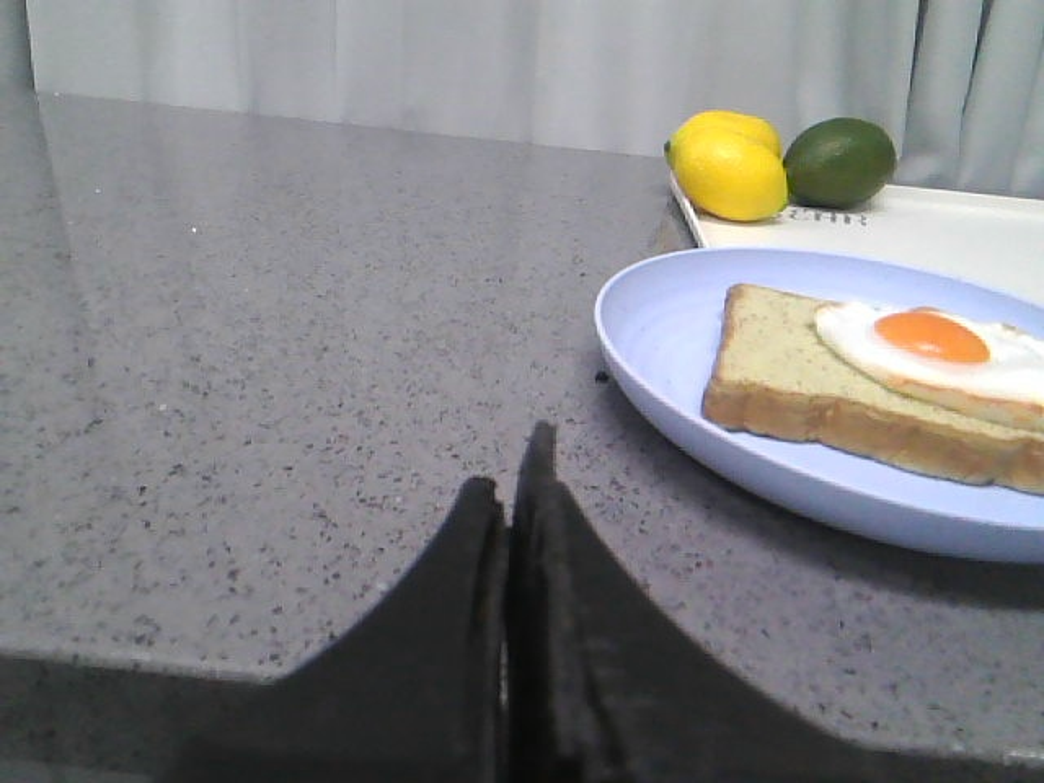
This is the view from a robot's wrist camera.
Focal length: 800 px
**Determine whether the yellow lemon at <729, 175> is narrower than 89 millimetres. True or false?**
true

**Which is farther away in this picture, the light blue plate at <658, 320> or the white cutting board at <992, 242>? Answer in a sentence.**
The white cutting board is further away.

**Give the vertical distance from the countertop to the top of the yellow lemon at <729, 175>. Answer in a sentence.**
Its top is 54 millimetres up.

